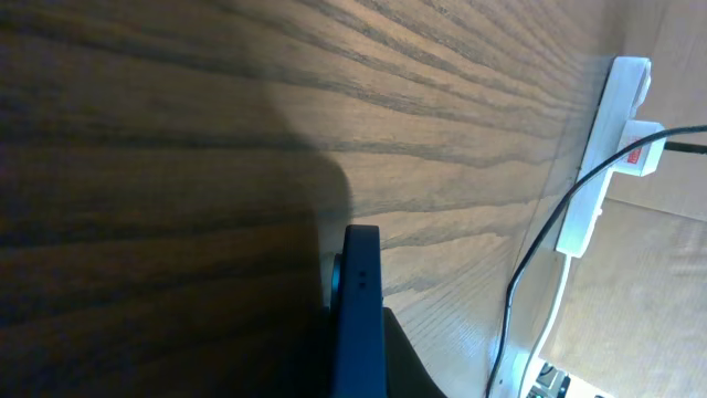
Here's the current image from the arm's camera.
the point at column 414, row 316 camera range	0.145 metres
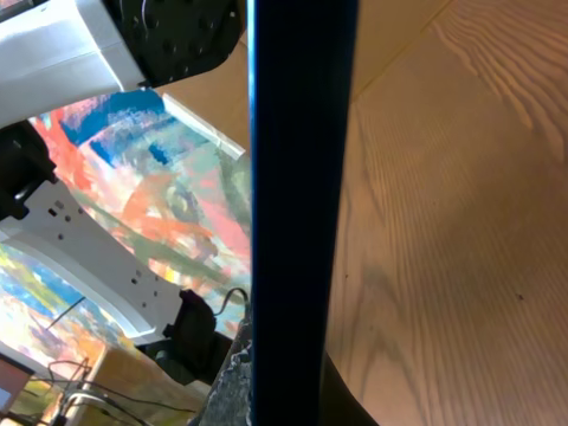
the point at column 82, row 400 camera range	1.321 metres
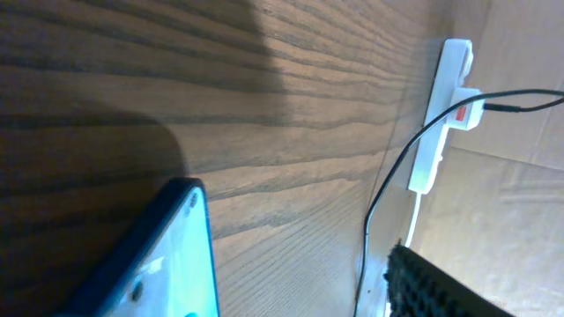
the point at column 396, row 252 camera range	0.090 metres
